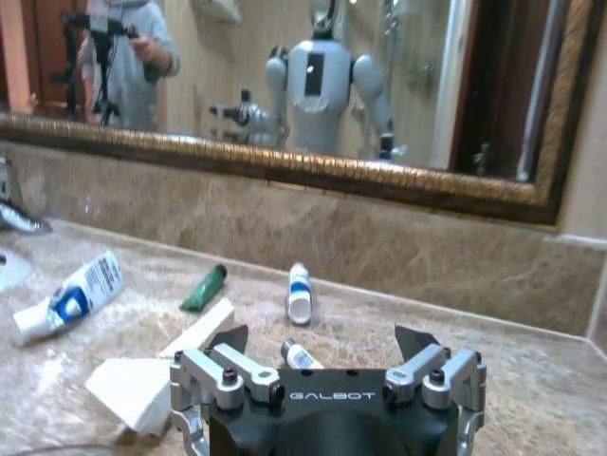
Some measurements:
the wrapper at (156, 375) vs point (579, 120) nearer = the wrapper at (156, 375)
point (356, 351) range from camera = 42 cm
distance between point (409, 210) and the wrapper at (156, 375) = 43 cm
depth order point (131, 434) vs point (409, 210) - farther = point (409, 210)
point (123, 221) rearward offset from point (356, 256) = 11 cm
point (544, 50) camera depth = 46 cm
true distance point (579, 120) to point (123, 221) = 85 cm
